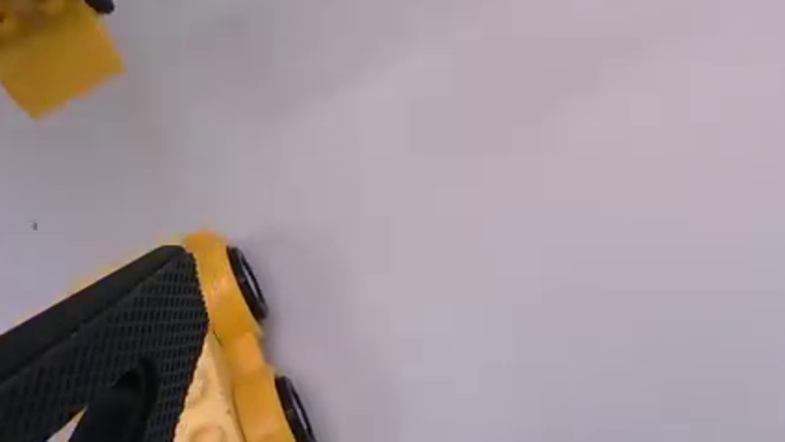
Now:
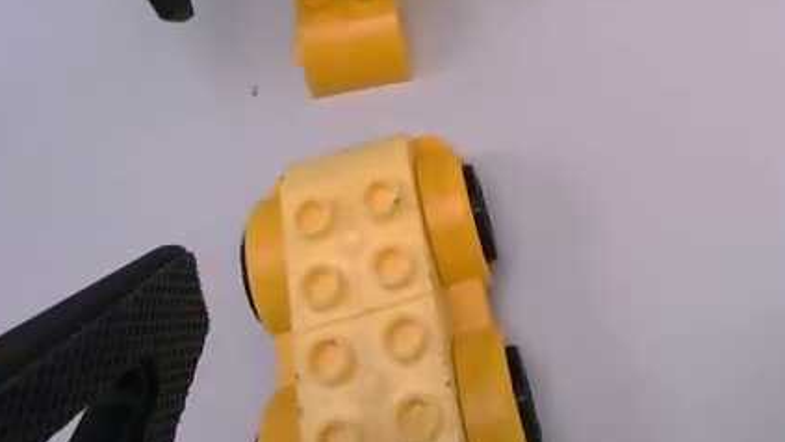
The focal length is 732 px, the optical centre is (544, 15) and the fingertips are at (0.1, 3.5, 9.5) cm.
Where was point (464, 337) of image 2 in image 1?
[242, 377]
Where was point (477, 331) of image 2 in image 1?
[253, 372]
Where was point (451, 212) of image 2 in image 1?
[220, 288]
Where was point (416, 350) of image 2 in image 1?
[200, 394]
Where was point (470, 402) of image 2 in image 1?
[249, 423]
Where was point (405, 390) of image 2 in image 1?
[194, 422]
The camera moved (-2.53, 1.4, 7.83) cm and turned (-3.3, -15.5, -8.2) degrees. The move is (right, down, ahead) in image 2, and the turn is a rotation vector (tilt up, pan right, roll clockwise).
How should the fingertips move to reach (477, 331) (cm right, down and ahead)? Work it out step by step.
In image 1: (253, 372)
Lens distortion: small
Corrected for the turn = (253, 372) rotated by (3.3, 15.5, 8.2) degrees = (429, 271)
Disparity in y = 271 - 331 = -60 px
Pixels from centre = 271 - 15 = 256 px
Depth = (focal length * move down - pixels from centre * move ahead) / disparity = (732 * 1.4 - 256 * 7.83) / (-60) = (1024.8 - 2004.48) / (-60) = -979.68 / (-60) = 16.3 cm
Right of the camera = (x - centre x) * depth / focal length = (477 - 544) * 16.3 / 732 = -1.5 cm
Down from the camera = (y - centre y) * depth / focal length = (331 - 15) * 16.3 / 732 = 7.0 cm
Offset = (right, down, depth) - fingertips = (-1.5, 7.0, 16.3) - (0.1, 3.5, 9.5) = (-1.6, 3.5, 6.8) cm
Between the fingers? no
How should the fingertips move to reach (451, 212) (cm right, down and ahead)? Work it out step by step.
In image 1: (220, 288)
Lens distortion: too large to triangulate
Depth: about 17.7 cm
Right of the camera = (x - centre x) * depth / focal length = (451 - 544) * 17.7 / 732 = -2.2 cm
Down from the camera = (y - centre y) * depth / focal length = (212 - 15) * 17.7 / 732 = 4.8 cm
Offset = (right, down, depth) - fingertips = (-2.2, 4.8, 17.7) - (0.1, 3.5, 9.5) = (-2.3, 1.3, 8.2) cm
Between the fingers? no
